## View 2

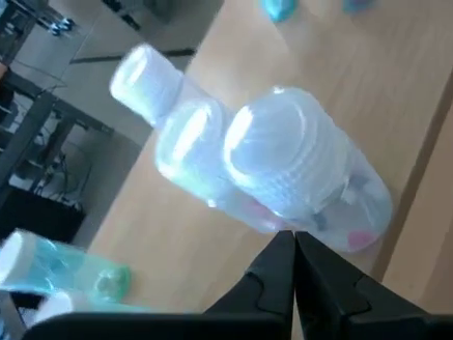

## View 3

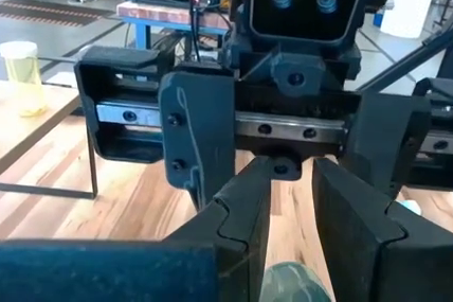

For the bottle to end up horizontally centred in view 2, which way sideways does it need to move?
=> left
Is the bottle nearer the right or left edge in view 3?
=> left
